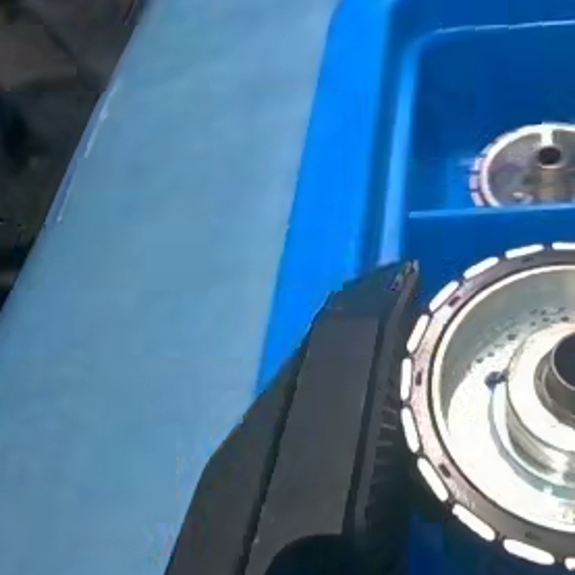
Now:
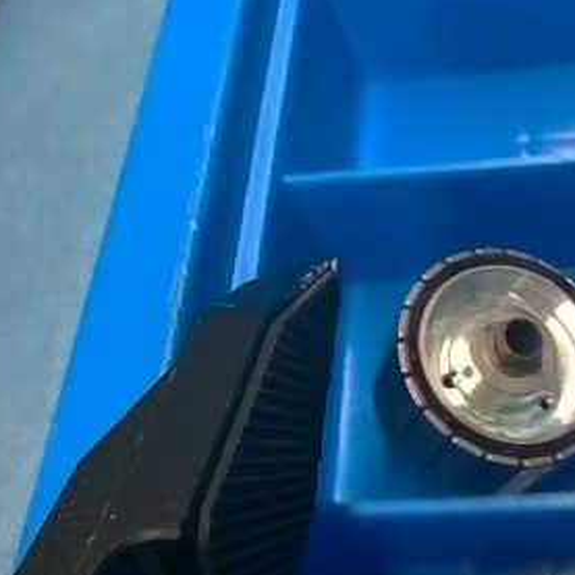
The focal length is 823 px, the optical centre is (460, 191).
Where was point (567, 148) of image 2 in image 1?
out of view
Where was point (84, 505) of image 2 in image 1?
on the gripper
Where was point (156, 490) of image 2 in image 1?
on the gripper
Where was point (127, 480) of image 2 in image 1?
on the gripper
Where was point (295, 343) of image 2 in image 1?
on the gripper
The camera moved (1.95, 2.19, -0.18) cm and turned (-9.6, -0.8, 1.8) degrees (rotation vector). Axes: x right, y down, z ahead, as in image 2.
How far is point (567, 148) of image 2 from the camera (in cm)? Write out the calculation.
In image 1: out of view, so can't triangulate
Depth by eye ≈ 16.2 cm
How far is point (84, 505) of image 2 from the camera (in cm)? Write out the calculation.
In image 1: it moves with the camera, so can't triangulate
Depth by eye ≈ 6.2 cm
